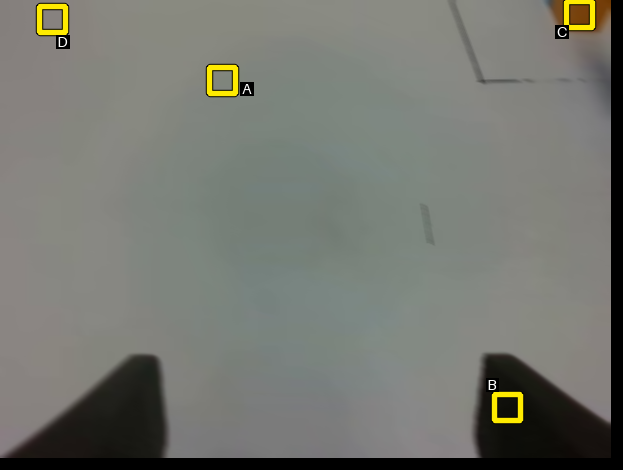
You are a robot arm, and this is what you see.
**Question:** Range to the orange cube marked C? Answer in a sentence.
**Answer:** The camera sees the orange cube marked C at a depth of 439 mm.

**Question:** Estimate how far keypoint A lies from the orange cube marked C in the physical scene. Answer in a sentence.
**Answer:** The Euclidean distance from the orange cube marked C to keypoint A measures 333 mm.

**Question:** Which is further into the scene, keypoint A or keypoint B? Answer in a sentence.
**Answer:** Comparing how far keypoint A and keypoint B are from the camera, the farther is keypoint A.

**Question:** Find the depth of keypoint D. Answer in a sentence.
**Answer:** The estimated depth of keypoint D from the camera is 477 mm.

